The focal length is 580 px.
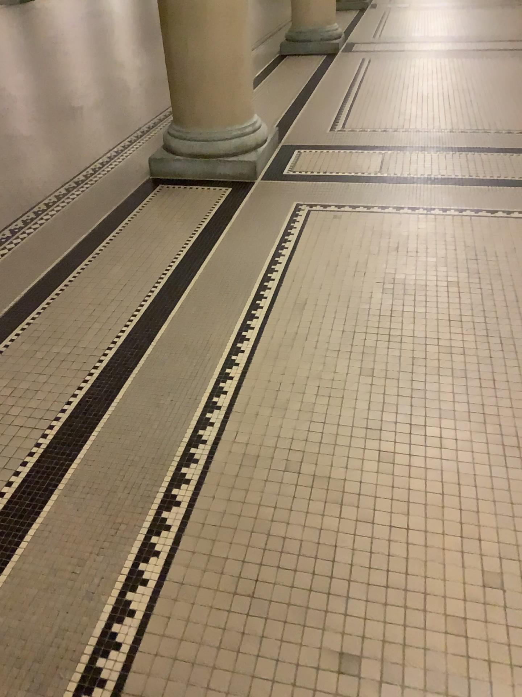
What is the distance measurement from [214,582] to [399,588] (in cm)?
45

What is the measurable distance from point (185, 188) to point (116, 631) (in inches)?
114

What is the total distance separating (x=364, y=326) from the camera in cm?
230

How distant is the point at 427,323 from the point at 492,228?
99 cm

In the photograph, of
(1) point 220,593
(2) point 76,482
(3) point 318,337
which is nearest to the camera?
(1) point 220,593

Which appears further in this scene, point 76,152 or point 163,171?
point 76,152

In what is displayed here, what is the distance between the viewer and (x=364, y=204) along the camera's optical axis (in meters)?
3.30

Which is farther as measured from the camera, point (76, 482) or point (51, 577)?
point (76, 482)

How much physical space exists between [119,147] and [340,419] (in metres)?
3.57

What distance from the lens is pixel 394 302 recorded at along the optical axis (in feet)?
7.97

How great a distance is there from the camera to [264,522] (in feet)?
5.10

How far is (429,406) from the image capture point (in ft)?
6.23

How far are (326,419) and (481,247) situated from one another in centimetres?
143

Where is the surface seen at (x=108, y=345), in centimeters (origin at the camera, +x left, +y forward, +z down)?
(60, 229, 2)

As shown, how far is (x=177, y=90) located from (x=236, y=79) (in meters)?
0.37

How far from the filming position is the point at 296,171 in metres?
3.78

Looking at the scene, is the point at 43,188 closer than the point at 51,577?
No

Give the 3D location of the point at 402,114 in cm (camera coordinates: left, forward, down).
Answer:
(-117, 475, -186)

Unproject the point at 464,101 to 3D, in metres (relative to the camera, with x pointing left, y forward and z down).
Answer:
(-1.76, 4.96, -2.06)

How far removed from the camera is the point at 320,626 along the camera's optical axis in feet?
4.30

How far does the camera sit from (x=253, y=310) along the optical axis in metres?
2.44

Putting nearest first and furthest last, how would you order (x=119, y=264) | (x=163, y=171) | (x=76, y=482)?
(x=76, y=482) < (x=119, y=264) < (x=163, y=171)

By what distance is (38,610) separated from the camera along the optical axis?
4.53 feet
